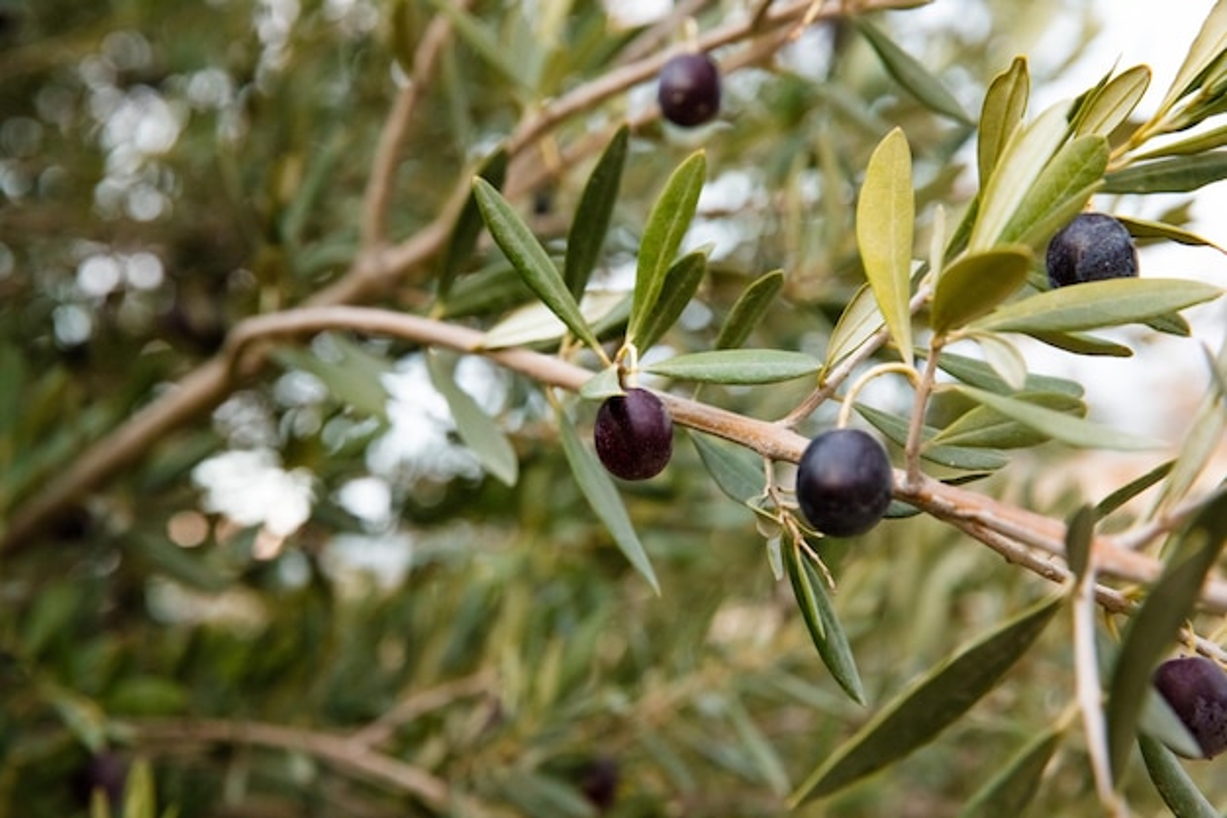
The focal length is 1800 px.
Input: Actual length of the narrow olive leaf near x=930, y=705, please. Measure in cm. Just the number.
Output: 5.2
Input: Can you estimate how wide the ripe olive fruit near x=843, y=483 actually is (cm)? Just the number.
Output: 1.5
